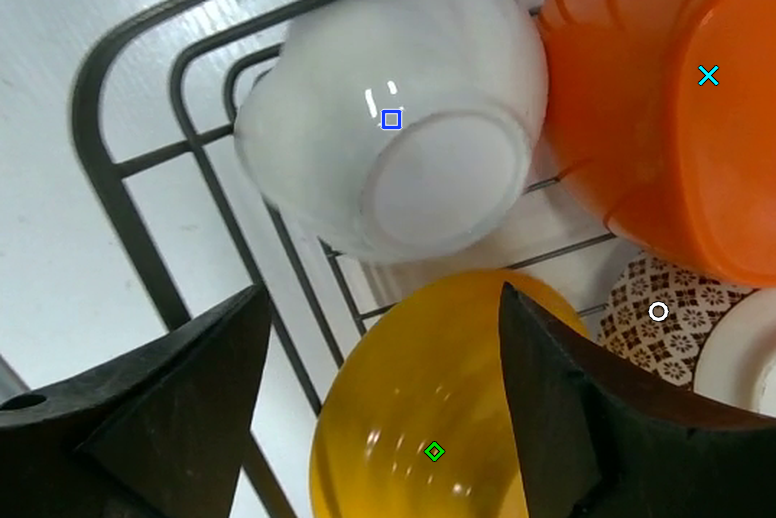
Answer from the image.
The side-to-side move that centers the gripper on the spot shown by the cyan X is 7.3 cm right.
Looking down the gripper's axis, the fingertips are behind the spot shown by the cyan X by 2.4 cm.
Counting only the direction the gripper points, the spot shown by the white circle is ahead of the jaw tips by 2.6 cm.
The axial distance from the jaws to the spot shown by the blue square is 3.0 cm.
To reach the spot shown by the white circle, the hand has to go right.
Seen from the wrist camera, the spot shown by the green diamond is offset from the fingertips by 1.5 cm right.
